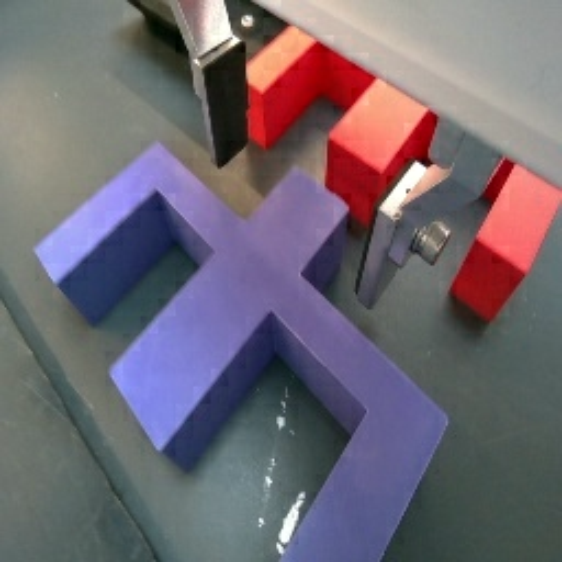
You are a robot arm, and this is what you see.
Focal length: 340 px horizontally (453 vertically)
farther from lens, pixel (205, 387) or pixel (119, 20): pixel (119, 20)
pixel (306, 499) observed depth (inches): 5.0
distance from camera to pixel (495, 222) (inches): 5.4
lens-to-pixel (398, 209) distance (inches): 4.5
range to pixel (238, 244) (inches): 5.5
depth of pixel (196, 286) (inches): 5.2
